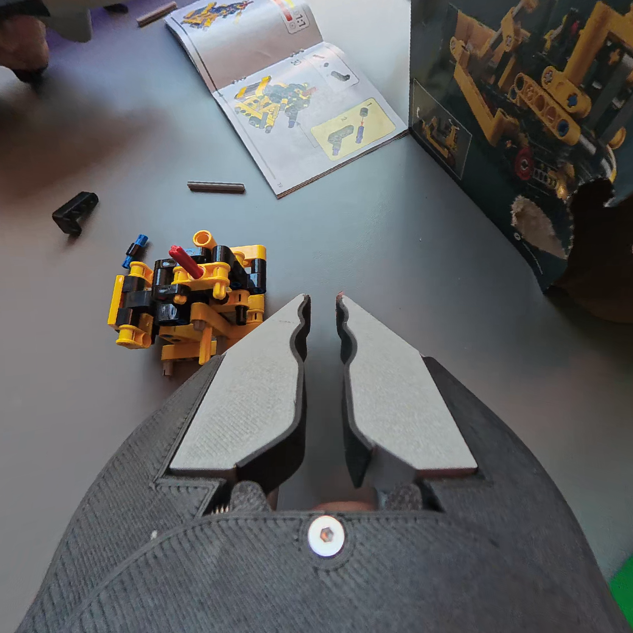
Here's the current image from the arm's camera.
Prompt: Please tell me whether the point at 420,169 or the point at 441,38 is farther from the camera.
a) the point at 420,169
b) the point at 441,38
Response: a)

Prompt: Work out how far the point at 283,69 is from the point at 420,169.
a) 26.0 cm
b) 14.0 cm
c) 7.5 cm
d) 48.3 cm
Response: b)

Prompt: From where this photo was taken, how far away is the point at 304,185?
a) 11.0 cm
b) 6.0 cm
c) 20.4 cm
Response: c)

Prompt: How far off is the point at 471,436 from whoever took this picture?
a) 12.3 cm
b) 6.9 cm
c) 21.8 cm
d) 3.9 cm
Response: b)

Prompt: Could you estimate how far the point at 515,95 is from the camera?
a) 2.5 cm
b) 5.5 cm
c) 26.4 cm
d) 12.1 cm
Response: d)

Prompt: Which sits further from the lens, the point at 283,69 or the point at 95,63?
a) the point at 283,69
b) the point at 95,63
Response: b)

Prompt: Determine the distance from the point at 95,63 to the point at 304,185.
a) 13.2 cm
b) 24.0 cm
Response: b)

